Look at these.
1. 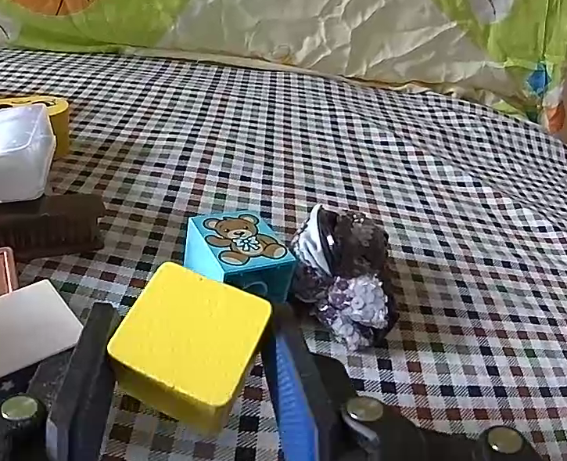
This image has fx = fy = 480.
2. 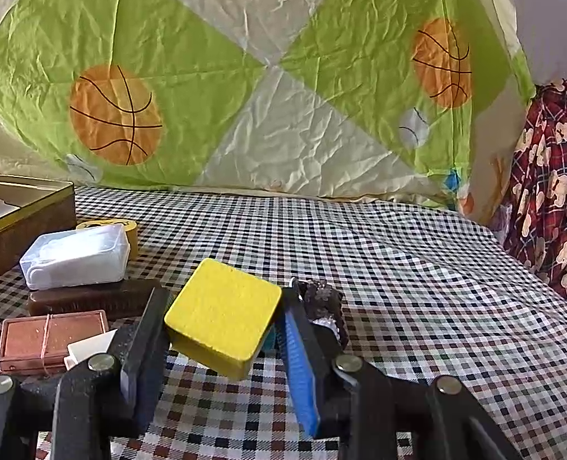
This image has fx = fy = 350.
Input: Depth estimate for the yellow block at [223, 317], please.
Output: 101 millimeters
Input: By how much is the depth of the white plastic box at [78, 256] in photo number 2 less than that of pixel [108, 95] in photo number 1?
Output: 174 millimeters
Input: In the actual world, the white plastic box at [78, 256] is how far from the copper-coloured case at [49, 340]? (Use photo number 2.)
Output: 64 millimeters
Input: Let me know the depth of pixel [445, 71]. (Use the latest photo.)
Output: 506 millimeters
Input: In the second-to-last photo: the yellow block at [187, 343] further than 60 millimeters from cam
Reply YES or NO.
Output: YES
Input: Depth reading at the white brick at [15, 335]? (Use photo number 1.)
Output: 125 millimeters
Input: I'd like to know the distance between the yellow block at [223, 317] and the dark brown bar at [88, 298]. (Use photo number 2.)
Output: 158 millimeters
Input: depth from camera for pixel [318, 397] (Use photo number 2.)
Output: 73 millimeters
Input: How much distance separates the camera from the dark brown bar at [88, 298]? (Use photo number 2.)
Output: 207 millimeters
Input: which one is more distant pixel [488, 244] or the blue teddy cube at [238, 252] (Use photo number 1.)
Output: pixel [488, 244]
